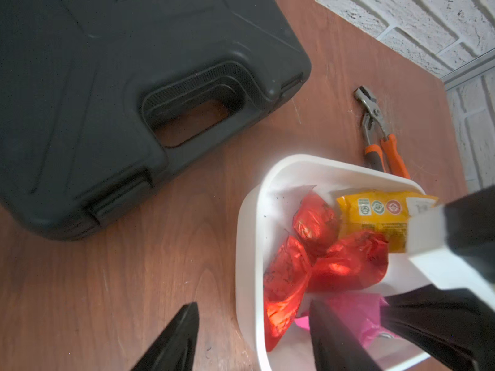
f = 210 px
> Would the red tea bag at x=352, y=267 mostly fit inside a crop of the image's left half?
no
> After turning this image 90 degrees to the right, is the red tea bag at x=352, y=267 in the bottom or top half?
bottom
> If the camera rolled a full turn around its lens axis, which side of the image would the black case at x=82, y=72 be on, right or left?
left
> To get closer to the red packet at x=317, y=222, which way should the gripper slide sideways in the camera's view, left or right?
right
